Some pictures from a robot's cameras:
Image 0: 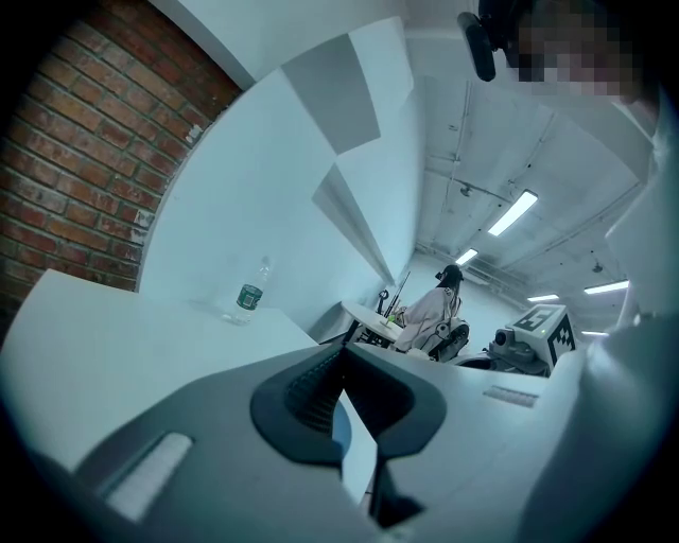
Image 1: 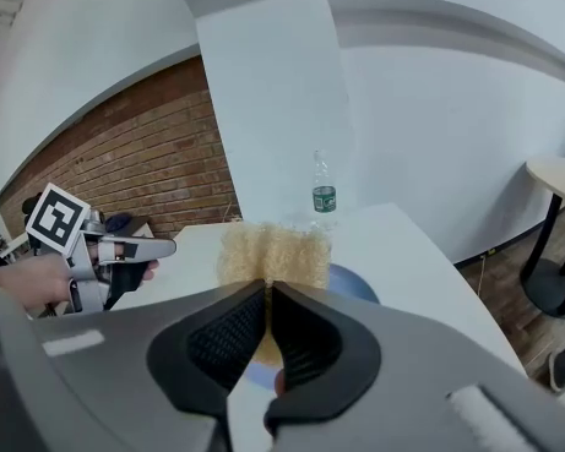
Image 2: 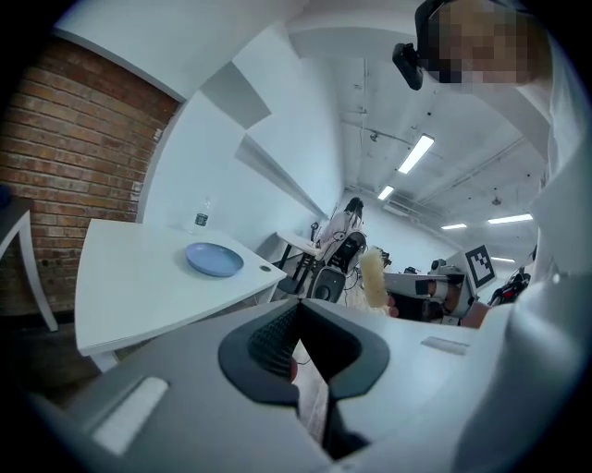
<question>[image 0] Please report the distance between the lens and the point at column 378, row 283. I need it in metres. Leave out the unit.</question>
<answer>3.06</answer>
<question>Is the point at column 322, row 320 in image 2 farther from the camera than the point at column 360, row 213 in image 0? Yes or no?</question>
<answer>No.</answer>
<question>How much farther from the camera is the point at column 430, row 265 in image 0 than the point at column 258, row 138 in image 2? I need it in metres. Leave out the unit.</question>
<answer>3.37</answer>
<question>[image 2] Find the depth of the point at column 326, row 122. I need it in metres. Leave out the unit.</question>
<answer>1.70</answer>
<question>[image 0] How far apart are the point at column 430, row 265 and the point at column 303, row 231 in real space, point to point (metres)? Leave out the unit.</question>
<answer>4.40</answer>
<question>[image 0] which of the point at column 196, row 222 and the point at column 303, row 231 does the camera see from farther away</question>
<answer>point at column 303, row 231</answer>
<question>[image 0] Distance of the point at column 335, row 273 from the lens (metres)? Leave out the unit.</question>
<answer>1.47</answer>
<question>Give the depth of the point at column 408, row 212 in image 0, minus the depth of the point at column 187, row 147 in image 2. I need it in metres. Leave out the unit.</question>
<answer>1.71</answer>
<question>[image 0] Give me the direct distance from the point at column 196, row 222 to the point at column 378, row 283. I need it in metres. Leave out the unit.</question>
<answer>2.98</answer>
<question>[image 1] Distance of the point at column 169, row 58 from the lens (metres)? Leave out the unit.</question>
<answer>0.43</answer>
